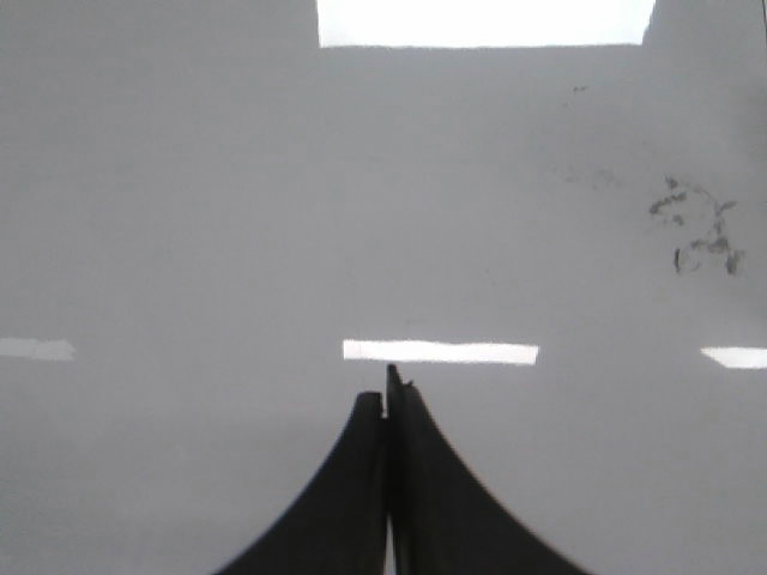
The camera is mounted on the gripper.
<question>How far should I advance the hand so its fingertips are level with the board located at (181, 216)?</question>
<answer>25.2 centimetres</answer>
<question>Left or right: which way must the jaws travel to line up with the board located at (181, 216)?</question>
<answer>left</answer>
